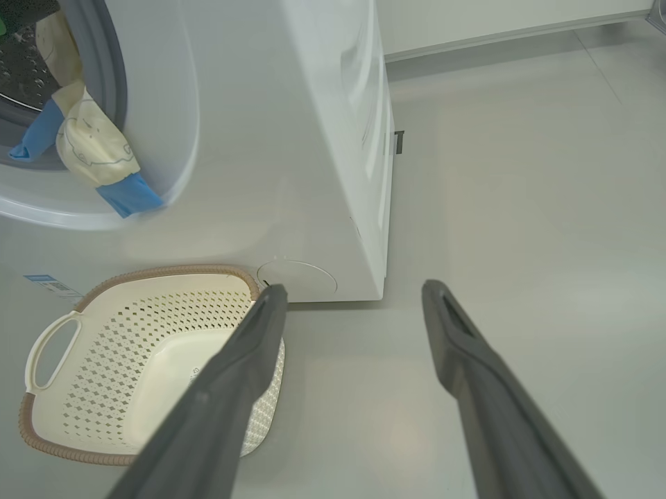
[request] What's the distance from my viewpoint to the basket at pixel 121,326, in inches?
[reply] About 20.6 inches
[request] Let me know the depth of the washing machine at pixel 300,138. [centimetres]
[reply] About 27.6 centimetres
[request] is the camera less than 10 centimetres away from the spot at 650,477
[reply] No
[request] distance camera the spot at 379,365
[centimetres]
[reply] About 44.6 centimetres
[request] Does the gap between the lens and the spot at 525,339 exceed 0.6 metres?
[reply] No
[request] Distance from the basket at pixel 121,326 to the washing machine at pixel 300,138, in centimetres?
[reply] About 42.9 centimetres
